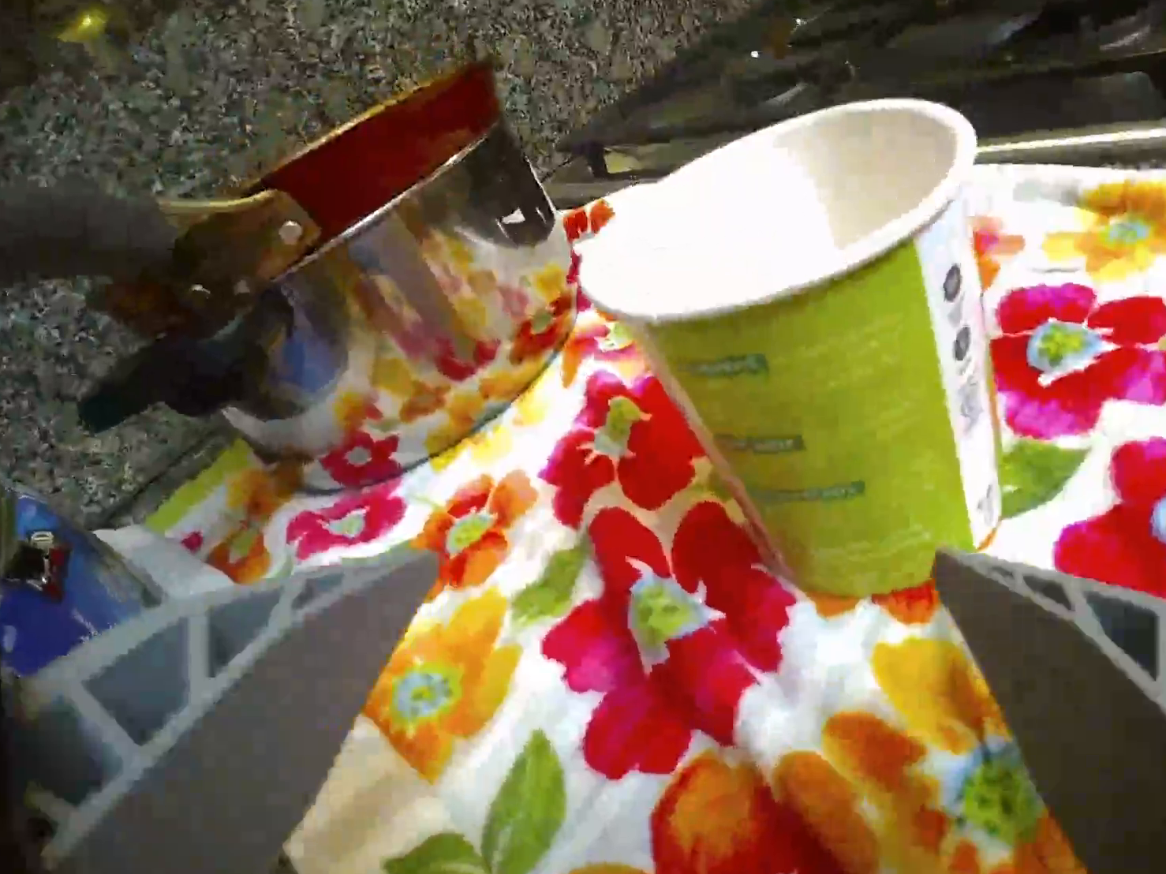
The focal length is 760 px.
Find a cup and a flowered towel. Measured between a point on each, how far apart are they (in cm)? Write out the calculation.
Cup: pixel (790, 278), depth ≈ 12.7 cm
Flowered towel: pixel (671, 837), depth ≈ 15.2 cm
Gap across the image ≈ 11.5 cm
Depth gap = 15.2 - 12.7 = 2.5 cm
Distance = sqrt(gap across the image^2 + depth gap^2) = sqrt(11.5^2 + 2.5^2) = 11.8 cm
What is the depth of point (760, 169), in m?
0.195
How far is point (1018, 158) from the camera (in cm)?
33.2
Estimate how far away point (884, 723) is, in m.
0.152
